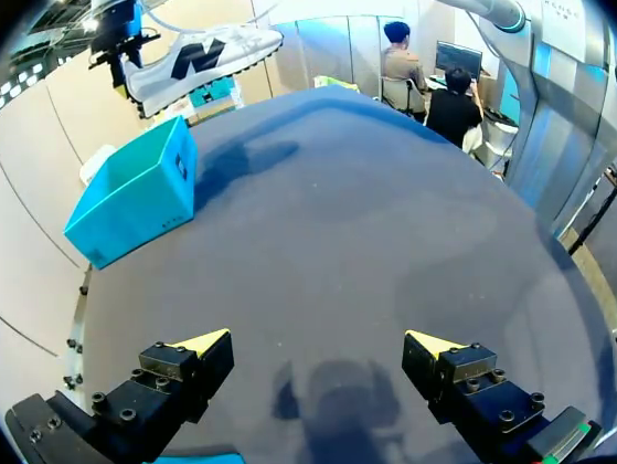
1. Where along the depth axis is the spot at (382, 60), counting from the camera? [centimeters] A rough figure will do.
It's roughly 150 cm from the lens.
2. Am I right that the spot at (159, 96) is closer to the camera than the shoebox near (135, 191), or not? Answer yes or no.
yes
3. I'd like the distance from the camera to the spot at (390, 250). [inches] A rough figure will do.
13 in or so.
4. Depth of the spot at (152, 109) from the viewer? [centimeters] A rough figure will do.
28 cm.
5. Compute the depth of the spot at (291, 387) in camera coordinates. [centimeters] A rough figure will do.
Depth: 22 cm.
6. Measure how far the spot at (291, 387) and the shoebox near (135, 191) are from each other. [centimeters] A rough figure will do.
roughly 40 cm
